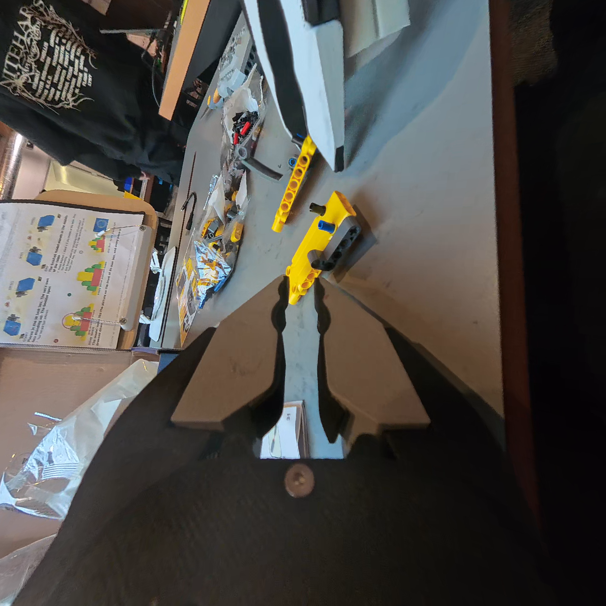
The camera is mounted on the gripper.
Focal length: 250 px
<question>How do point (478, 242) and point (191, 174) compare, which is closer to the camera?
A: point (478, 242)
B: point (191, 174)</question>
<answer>A: point (478, 242)</answer>
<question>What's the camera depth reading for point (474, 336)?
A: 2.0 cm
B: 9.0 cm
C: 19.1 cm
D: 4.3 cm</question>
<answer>B: 9.0 cm</answer>
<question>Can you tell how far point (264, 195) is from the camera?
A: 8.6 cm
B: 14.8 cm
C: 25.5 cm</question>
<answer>C: 25.5 cm</answer>
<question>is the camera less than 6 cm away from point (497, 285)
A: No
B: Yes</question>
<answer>A: No</answer>
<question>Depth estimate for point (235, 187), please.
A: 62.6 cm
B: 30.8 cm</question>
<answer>B: 30.8 cm</answer>
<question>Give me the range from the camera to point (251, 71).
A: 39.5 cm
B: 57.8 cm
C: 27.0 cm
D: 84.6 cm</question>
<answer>C: 27.0 cm</answer>
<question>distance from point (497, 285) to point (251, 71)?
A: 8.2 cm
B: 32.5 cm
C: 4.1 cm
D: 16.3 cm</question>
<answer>B: 32.5 cm</answer>
